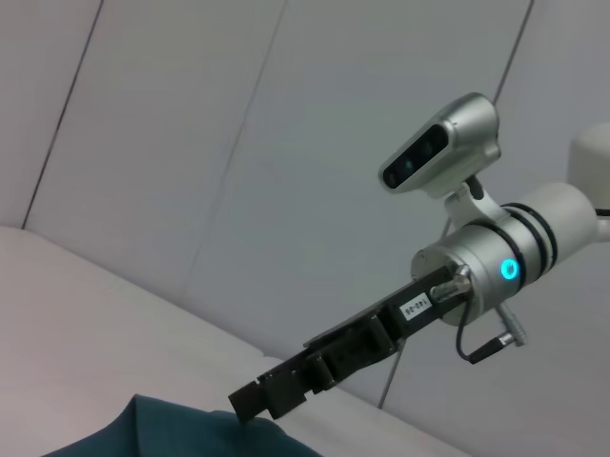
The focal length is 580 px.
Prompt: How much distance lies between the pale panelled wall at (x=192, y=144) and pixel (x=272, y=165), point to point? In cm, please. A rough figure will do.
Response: It comes to 17 centimetres.

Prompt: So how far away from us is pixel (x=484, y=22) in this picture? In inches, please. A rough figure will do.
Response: Its depth is about 34 inches.

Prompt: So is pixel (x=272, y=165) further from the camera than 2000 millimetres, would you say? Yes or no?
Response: No

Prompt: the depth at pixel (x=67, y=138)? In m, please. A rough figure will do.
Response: Estimated at 1.15 metres.

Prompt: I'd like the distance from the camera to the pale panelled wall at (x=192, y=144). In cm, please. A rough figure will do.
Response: The depth is 104 centimetres.

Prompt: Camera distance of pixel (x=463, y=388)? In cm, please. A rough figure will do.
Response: Its depth is about 81 centimetres.

